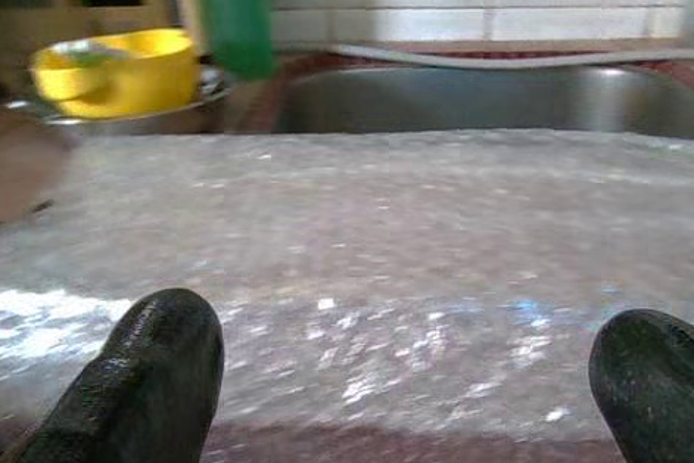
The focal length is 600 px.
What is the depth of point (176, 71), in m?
0.421
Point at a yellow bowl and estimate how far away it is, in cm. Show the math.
Location: (156, 80)
Edges: (38, 87), (197, 65)
Size in the image = √((197 - 38)² + (87 - 65)²) = 161 px
Real size ≈ 10.8 cm
Distance from the camera = focal length · real size / size in the image = 600 · 10.8 / 161 = 40.2 cm
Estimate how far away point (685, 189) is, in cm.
29.7
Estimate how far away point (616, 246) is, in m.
0.255
